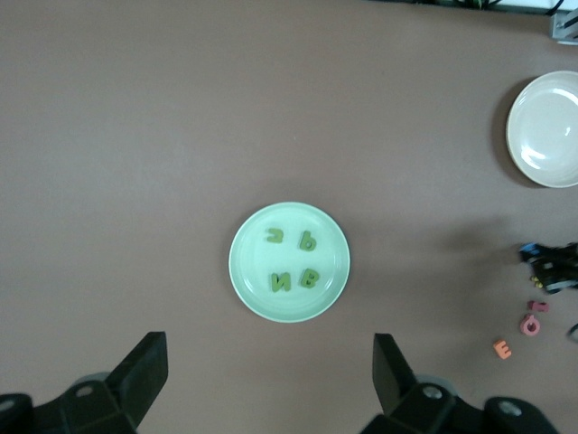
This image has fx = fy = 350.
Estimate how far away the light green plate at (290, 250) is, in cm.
58.3
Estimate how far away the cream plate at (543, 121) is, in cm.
60.8
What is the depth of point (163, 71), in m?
0.564
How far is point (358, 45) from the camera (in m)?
0.589
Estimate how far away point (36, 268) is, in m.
0.567
